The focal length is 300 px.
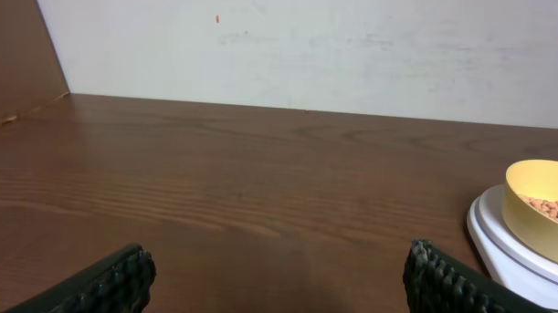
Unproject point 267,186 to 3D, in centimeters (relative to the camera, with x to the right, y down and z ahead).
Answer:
(-1.5, 4.0, 39.2)

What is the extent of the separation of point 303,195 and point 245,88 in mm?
311

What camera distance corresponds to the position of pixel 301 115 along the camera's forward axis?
1.934ft

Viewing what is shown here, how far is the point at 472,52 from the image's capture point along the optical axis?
523 mm

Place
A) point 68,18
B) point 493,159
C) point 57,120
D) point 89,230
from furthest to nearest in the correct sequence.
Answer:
1. point 68,18
2. point 57,120
3. point 493,159
4. point 89,230

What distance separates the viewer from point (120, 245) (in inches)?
11.79

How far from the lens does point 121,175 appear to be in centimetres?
40.2

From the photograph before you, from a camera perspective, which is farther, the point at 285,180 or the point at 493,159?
the point at 493,159

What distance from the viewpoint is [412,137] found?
0.53 meters

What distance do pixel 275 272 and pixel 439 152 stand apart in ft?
1.16

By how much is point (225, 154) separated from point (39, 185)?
240mm

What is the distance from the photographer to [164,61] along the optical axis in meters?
0.59

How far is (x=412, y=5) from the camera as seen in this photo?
1.632ft

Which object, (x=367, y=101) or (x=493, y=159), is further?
(x=367, y=101)

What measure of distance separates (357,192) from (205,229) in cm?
19.7

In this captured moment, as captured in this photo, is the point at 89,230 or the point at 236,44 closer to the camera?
the point at 89,230

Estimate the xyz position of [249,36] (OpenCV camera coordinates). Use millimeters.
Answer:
(-54, -222, 552)

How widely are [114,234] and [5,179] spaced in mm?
206

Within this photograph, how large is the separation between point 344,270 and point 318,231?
55 millimetres

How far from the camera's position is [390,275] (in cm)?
28.0

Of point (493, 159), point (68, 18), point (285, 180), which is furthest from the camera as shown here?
point (68, 18)

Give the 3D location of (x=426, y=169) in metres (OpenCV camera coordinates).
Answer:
(0.220, 0.019, 0.437)

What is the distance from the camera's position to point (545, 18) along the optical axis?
48.5cm
